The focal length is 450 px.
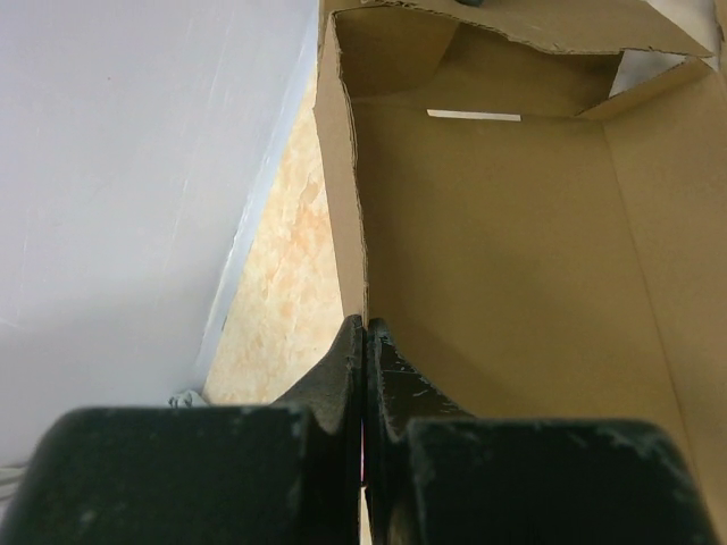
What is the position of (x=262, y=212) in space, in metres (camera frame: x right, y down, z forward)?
(-0.136, -0.077, 0.565)

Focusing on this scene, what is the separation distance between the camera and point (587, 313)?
0.753ft

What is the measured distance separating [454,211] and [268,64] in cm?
38.9

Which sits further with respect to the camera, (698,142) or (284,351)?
(284,351)

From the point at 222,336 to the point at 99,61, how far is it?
0.371m

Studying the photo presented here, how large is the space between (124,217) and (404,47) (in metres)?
0.440

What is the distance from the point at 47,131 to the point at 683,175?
1.696ft

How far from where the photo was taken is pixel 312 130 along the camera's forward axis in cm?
49.2

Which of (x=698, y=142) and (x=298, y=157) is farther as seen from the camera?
(x=298, y=157)

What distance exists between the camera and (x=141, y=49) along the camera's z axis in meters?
0.428

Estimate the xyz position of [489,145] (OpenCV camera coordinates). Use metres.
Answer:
(0.063, -0.067, 0.232)

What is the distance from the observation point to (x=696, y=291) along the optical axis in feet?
0.741

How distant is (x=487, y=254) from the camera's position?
0.218m

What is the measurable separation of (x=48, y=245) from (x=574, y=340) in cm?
52.3

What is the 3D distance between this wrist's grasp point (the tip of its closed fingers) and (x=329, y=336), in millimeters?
317

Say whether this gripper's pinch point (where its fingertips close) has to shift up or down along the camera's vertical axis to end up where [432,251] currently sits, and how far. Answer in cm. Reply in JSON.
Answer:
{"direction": "up", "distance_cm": 2.9}

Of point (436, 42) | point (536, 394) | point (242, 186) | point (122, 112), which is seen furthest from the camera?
point (242, 186)

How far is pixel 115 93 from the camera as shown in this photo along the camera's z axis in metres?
0.436

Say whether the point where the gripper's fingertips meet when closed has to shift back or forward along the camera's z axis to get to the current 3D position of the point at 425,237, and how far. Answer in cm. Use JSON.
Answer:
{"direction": "forward", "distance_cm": 6.0}

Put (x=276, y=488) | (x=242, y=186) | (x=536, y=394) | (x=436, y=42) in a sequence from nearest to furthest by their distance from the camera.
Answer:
(x=276, y=488) < (x=436, y=42) < (x=536, y=394) < (x=242, y=186)

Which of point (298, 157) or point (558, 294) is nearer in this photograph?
point (558, 294)

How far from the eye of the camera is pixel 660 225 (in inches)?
9.37

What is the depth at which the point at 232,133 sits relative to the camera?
527mm

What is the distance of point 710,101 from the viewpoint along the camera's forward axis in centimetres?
22.0

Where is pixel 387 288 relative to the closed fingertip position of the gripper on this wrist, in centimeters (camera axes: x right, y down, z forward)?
(0.7, -1.2, 4.8)

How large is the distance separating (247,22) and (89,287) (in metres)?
0.358

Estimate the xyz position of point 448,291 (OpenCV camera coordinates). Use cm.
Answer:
(3.7, 0.8, 20.7)
